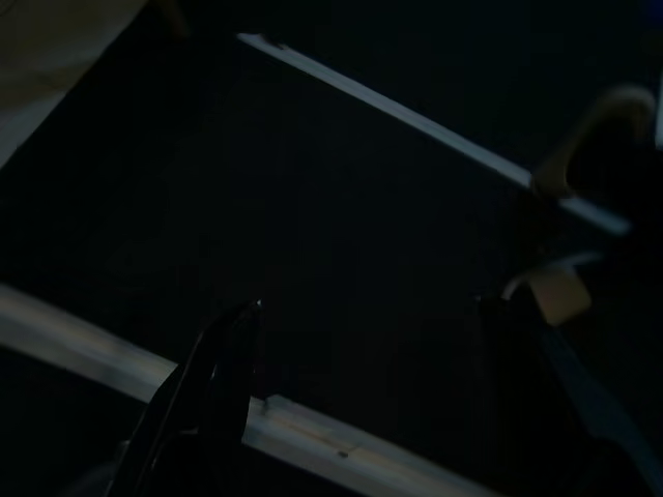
As for point (546, 195) and point (585, 420), the farther away is point (546, 195).
Point (370, 81) and point (474, 137) are 0.176 m apart.
The picture puts point (276, 45) at a depth of 0.624 m.
The distance from the camera to point (416, 100) comes out to 0.627 m.
Point (387, 82) lies at roughly 0.630 m from the camera.
The camera is separated from point (370, 81) by 0.625 m.
The camera sees point (474, 137) at a depth of 0.621 m.
